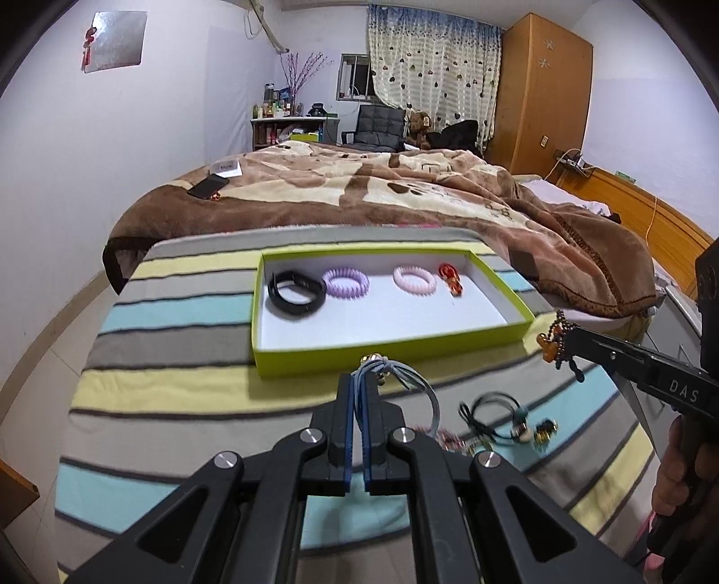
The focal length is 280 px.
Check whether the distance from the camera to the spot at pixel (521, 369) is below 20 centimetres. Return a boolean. False
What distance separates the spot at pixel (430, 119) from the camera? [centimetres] 201.2 centimetres.
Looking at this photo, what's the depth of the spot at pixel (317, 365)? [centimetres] 21.2 centimetres.
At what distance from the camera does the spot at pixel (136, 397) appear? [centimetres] 17.0 centimetres.
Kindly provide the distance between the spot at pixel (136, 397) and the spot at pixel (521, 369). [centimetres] 36.0 centimetres.
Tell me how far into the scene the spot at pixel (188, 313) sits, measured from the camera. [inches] 10.1 inches.
